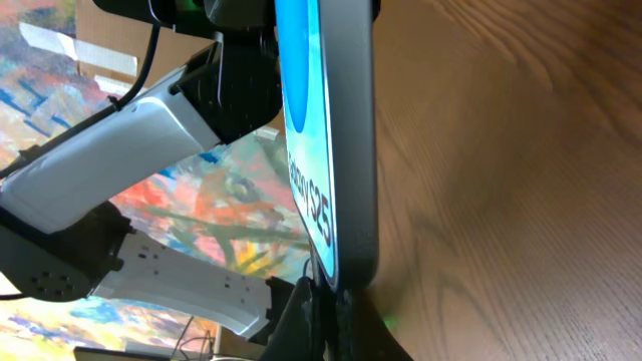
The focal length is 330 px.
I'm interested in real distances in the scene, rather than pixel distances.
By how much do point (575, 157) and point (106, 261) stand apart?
0.437m

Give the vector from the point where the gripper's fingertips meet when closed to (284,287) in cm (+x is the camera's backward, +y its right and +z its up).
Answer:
(-35.7, -4.7, -11.6)

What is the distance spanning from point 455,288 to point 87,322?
1.724 m

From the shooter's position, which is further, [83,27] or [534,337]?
[83,27]

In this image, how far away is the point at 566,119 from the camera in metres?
0.283

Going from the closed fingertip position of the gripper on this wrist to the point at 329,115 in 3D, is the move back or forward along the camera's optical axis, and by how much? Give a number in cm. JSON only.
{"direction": "back", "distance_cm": 4.0}

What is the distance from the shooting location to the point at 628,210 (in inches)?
8.99

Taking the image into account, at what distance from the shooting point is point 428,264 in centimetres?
39.6

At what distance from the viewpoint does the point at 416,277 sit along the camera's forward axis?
0.409 metres

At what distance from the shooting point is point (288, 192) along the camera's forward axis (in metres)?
1.094

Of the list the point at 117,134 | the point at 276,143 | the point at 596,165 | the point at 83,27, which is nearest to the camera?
the point at 117,134

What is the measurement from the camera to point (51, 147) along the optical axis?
9.53 inches

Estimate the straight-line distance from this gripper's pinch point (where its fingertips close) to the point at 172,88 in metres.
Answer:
0.188

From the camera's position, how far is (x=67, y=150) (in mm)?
236

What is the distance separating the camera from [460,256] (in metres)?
0.354

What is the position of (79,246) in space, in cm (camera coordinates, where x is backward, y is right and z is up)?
(-29.7, -22.0, -6.2)

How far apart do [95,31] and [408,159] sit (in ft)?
2.402

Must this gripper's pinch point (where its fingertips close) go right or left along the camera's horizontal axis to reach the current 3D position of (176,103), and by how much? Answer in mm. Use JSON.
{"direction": "left", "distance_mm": 97}

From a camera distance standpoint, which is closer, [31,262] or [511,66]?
[31,262]

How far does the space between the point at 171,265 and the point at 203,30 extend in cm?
26.6

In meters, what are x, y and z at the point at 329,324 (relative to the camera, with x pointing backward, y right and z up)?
(-0.068, 0.002, -0.030)

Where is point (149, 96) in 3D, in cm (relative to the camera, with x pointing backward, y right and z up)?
(-22.5, -11.7, 5.7)

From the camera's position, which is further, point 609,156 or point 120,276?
point 120,276

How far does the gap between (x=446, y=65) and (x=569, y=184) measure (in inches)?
9.80

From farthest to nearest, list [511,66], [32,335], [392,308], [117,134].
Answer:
[32,335] > [392,308] > [511,66] > [117,134]

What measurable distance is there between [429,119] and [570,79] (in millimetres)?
185

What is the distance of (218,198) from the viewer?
1.082m
